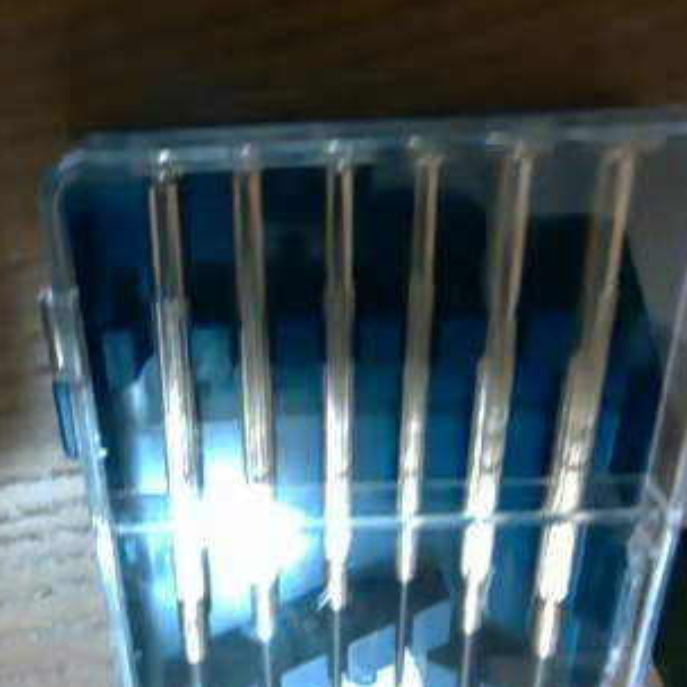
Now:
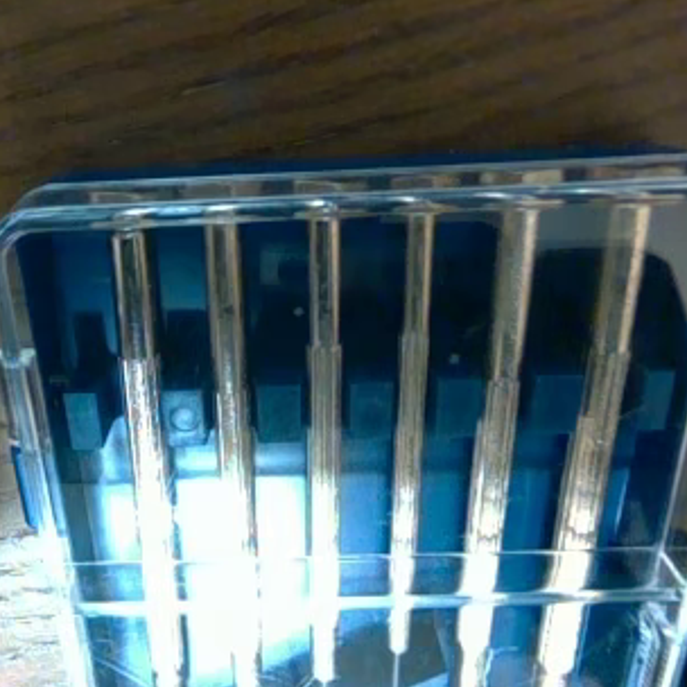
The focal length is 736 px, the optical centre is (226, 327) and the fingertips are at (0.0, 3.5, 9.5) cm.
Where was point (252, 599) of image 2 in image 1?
[269, 527]
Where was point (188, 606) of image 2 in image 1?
[211, 538]
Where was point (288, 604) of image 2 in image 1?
[303, 532]
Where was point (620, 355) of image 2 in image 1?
[609, 294]
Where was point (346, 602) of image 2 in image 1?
[357, 521]
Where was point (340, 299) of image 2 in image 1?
[353, 243]
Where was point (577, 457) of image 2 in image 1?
[570, 391]
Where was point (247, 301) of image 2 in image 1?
[268, 249]
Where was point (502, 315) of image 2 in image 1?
[500, 254]
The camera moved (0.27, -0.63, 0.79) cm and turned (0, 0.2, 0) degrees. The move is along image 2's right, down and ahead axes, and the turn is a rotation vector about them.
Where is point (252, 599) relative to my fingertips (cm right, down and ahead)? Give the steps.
Match in image 1: (269, 527)
Lens distortion: small
Corrected for the turn = (269, 527) rotated by (0, -0.2, 0) degrees = (266, 527)
Parallax in y = 527 - 599 = -72 px
Pixels from centre = 527 - 327 = 200 px
Depth = (focal length * move down - pixels from centre * move ahead) / parallax = (736 * (-0.63) - 200 * 0.79) / (-72) = (-463.68 - 158) / (-72) = -621.68 / (-72) = 8.6 cm
Right of the camera = (x - centre x) * depth / focal length = (252 - 226) * 8.6 / 736 = 0.3 cm
Down from the camera = (y - centre y) * depth / focal length = (599 - 327) * 8.6 / 736 = 3.2 cm
Offset = (right, down, depth) - fingertips = (0.3, 3.2, 8.6) - (0.0, 3.5, 9.5) = (0.3, -0.3, -0.9) cm
Between the fingers? yes
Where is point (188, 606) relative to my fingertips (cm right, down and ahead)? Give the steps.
Match in image 1: (211, 538)
Lens distortion: small
Corrected for the turn = (211, 538) rotated by (0, -0.2, 0) degrees = (208, 538)
Parallax in y = 538 - 606 = -68 px
Pixels from centre = 538 - 327 = 211 px
Depth = (focal length * move down - pixels from centre * move ahead) / parallax = (736 * (-0.63) - 211 * 0.79) / (-68) = (-463.68 - 166.69) / (-68) = -630.37 / (-68) = 9.3 cm
Right of the camera = (x - centre x) * depth / focal length = (188 - 226) * 9.3 / 736 = -0.5 cm
Down from the camera = (y - centre y) * depth / focal length = (606 - 327) * 9.3 / 736 = 3.5 cm
Offset = (right, down, depth) - fingertips = (-0.5, 3.5, 9.3) - (0.0, 3.5, 9.5) = (-0.5, 0.0, -0.2) cm
Between the fingers? yes
